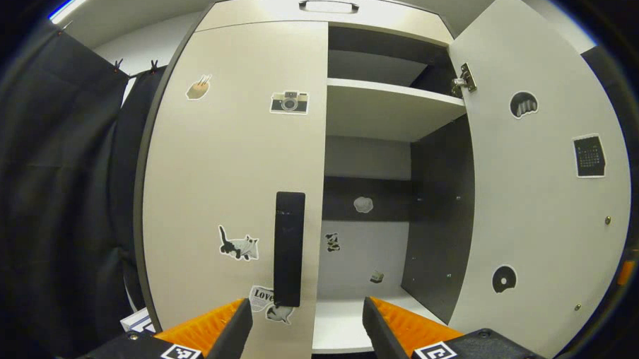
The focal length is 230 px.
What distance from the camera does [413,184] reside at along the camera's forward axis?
548mm

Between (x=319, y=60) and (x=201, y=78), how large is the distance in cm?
17.8

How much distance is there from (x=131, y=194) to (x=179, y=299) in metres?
0.78

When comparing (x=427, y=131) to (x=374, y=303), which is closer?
(x=374, y=303)

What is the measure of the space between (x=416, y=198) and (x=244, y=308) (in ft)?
1.64

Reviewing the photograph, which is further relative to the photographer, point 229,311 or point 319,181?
point 319,181

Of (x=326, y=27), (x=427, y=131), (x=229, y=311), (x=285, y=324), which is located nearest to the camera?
(x=229, y=311)

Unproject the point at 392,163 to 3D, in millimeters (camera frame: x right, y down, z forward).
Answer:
(191, -48, 569)

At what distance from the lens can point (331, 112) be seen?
400 millimetres

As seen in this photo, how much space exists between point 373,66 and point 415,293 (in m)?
0.62

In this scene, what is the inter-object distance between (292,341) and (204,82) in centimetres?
44.4

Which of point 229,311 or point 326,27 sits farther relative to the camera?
point 326,27

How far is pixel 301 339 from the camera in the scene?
23.8 centimetres

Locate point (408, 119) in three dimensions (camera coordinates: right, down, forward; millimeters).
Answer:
(171, -133, 400)

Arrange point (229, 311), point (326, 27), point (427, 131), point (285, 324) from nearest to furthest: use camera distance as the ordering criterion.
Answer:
point (229, 311)
point (285, 324)
point (326, 27)
point (427, 131)

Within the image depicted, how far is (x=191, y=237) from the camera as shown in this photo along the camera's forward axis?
0.807 feet

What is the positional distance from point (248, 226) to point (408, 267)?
0.46 metres

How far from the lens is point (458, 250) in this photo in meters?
0.33

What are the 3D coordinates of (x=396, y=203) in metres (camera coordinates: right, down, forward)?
(0.202, 0.070, 0.561)

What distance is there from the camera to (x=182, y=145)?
260 millimetres

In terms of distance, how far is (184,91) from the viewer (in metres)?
0.27

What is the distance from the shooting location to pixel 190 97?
0.885 ft

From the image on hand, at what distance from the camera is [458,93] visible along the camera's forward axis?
12.39 inches
